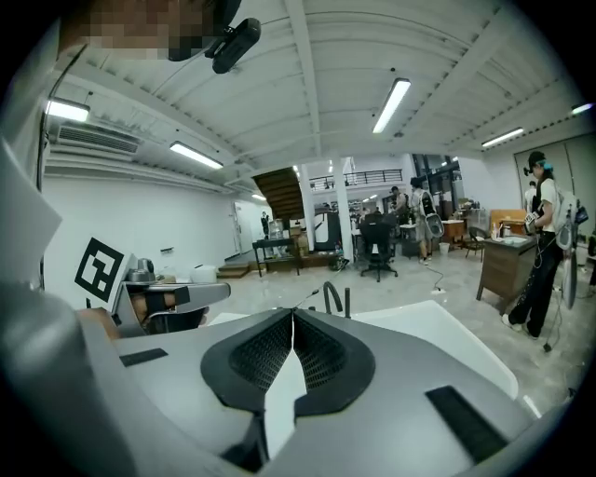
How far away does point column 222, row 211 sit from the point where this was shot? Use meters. 3.93
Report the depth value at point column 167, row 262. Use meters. 2.16
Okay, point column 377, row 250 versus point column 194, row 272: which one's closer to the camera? point column 377, row 250
